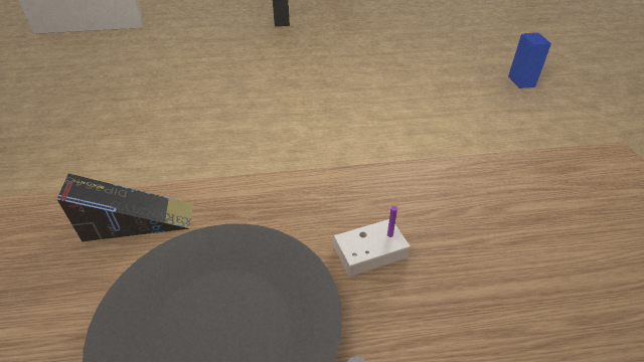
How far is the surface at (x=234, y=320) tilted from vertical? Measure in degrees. about 90°
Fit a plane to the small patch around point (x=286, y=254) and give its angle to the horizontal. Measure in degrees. about 26°
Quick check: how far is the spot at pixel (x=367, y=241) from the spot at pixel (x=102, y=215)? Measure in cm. about 29.2 centimetres
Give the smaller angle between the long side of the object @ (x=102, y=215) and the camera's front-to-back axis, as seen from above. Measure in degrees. about 81°
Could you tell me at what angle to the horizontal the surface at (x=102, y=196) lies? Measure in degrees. about 29°
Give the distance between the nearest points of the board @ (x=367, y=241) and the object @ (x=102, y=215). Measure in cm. about 17.0 centimetres
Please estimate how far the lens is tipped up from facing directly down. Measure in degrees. about 48°
